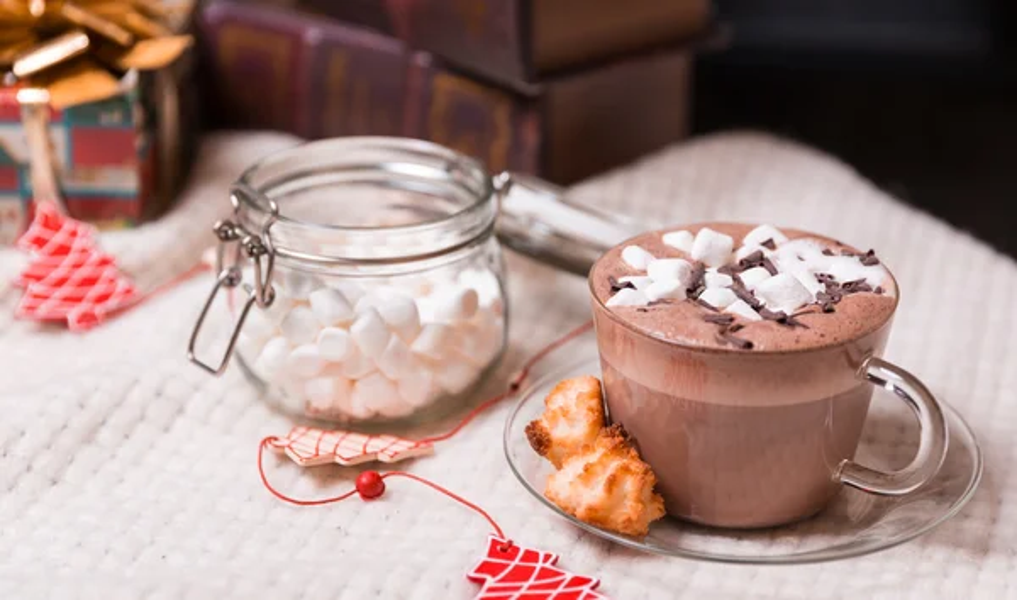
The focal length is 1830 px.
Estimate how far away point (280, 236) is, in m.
0.612
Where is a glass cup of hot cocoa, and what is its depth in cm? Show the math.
Position in the image: (753, 370)
Edge pixels: (597, 261), (919, 485)
Size in pixels = √((919 − 597)² + (485 − 261)²) = 392 px
True size ≈ 11.7 cm
Distance = focal length × true size / size in pixels = 1830 × 11.7 / 392 = 54.6 cm
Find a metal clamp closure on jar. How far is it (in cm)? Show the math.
Position in the image: (236, 275)
Edge pixels: (212, 373), (248, 187)
Size in pixels = √((248 − 212)² + (373 − 187)²) = 189 px
True size ≈ 6.4 cm
Distance = focal length × true size / size in pixels = 1830 × 6.4 / 189 = 62.0 cm
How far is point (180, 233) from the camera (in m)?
0.780
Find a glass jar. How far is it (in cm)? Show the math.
Position in the image: (382, 273)
Edge pixels: (195, 327), (636, 226)
Size in pixels = √((636 − 195)² + (327 − 226)²) = 452 px
True size ≈ 15.3 cm
Distance = focal length × true size / size in pixels = 1830 × 15.3 / 452 = 61.9 cm
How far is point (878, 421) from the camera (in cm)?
61.5
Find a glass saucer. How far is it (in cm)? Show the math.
Position in the image: (787, 541)
Edge pixels: (509, 460), (963, 504)
Size in pixels = √((963 − 509)² + (504 − 460)²) = 456 px
True size ≈ 14.0 cm
Distance = focal length × true size / size in pixels = 1830 × 14.0 / 456 = 56.2 cm
